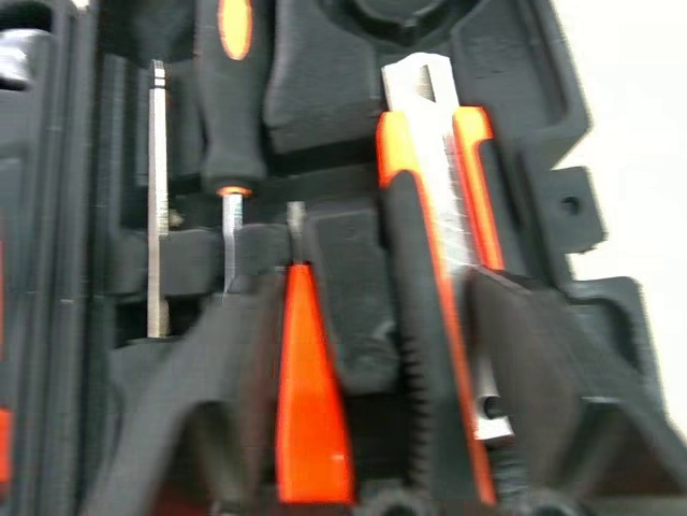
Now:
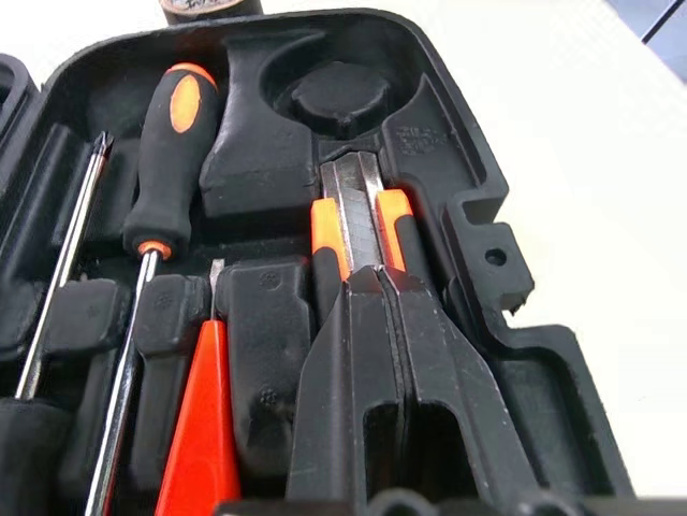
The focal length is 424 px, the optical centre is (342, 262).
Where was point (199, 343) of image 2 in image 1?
[290, 287]
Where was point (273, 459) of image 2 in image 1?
[365, 384]
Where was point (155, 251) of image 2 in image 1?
[235, 193]
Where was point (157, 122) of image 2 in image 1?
[210, 48]
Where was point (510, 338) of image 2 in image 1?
[576, 288]
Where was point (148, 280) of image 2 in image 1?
[236, 228]
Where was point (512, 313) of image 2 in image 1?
[580, 255]
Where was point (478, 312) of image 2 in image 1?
[549, 263]
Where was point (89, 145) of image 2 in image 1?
[145, 72]
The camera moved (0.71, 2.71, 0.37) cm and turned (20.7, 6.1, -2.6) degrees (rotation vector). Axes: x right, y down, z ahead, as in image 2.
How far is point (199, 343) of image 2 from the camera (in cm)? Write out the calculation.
Match in image 1: (290, 287)
Lens distortion: small
Without the rotation = (290, 287) rotated by (-20.7, -6.1, 2.6) degrees = (231, 450)
Disparity in y = 450 - 343 = 107 px
Pixels from centre = 450 - 262 = 188 px
Depth = (focal length * move down - pixels from centre * move ahead) / disparity = (424 * 2.71 - 188 * 0.37) / 107 = (1149.04 - 69.56) / 107 = 1079.48 / 107 = 10.1 cm
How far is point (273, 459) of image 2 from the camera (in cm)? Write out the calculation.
Match in image 1: (365, 384)
Lens distortion: small
Without the rotation = (365, 384) rotated by (-20.7, -6.1, 2.6) degrees = (309, 579)
Disparity in y = 579 - 459 = 120 px
Pixels from centre = 579 - 262 = 317 px
Depth = (focal length * move down - pixels from centre * move ahead) / disparity = (424 * 2.71 - 317 * 0.37) / 120 = (1149.04 - 117.29) / 120 = 1031.75 / 120 = 8.6 cm
